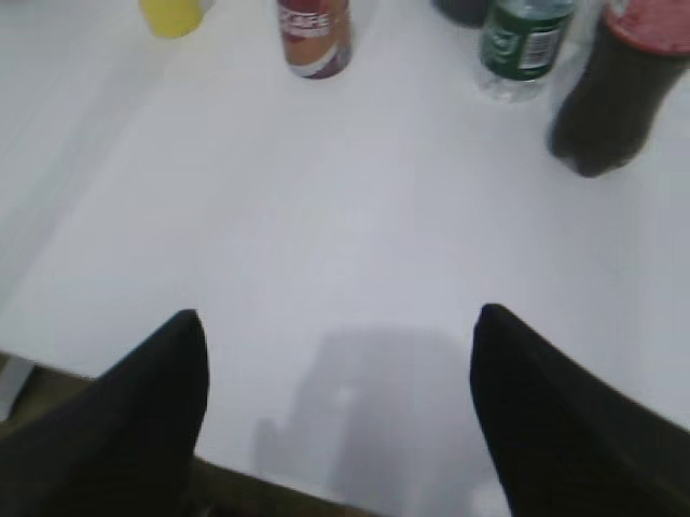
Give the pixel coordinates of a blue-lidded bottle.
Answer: not in the image
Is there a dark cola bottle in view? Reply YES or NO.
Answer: YES
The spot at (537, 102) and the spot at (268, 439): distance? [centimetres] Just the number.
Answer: 31.6
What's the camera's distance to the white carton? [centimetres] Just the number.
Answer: not in this picture
